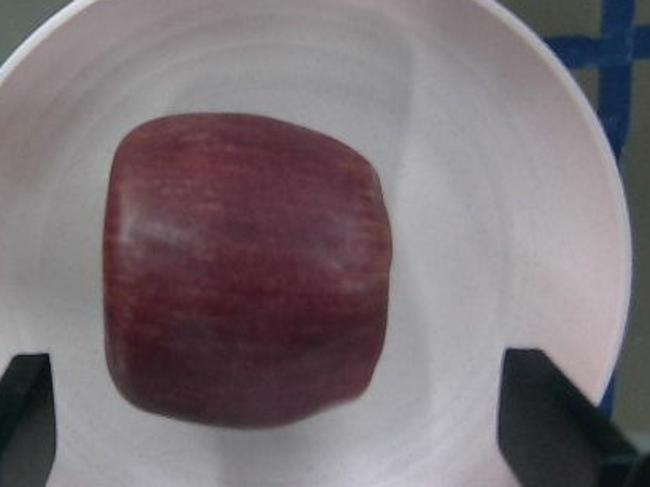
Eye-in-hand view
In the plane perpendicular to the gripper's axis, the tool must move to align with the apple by 0.01 metres left and 0.03 metres up.
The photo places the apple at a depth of 0.15 metres.
